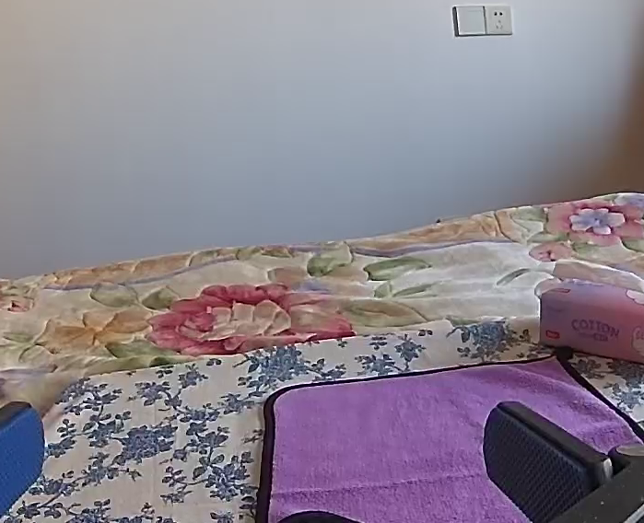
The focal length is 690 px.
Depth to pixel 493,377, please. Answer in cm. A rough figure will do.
about 61 centimetres
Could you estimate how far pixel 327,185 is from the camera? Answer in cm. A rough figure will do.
about 188 centimetres
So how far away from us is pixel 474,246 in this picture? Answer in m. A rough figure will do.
about 1.08 metres
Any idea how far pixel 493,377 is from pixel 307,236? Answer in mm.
about 1320 millimetres
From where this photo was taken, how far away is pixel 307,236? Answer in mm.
about 1907 millimetres
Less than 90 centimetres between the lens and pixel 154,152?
nope
